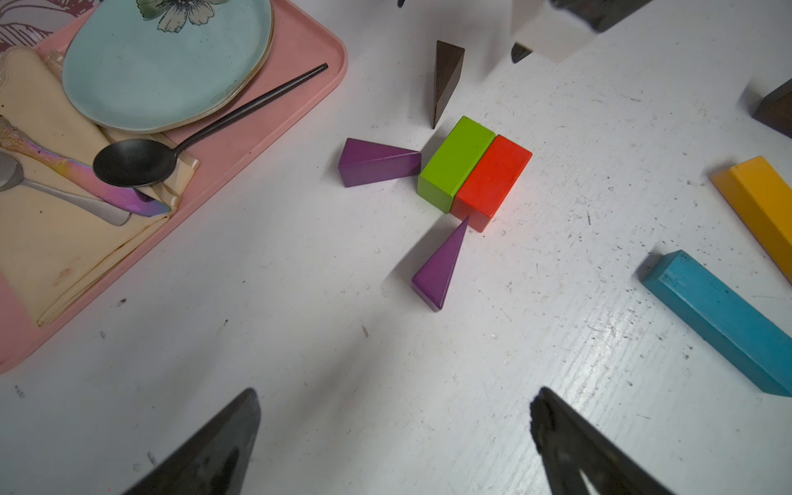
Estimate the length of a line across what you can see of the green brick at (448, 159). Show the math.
True span ≈ 2.9 cm
Opposite edges: (436, 152), (470, 173)
Span in pixels = √((470 - 436)² + (173 - 152)²) = 40 px
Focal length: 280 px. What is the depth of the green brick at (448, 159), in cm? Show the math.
Distance = focal length × true span / span in pixels = 280 × 2.9 / 40 = 20.3 cm
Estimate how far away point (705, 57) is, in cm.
25.5
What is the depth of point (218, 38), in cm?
27.9
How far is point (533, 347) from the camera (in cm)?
19.1
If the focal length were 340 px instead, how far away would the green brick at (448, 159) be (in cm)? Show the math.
Distance = focal length × true span / span in pixels = 340 × 2.9 / 40 = 24.6 cm
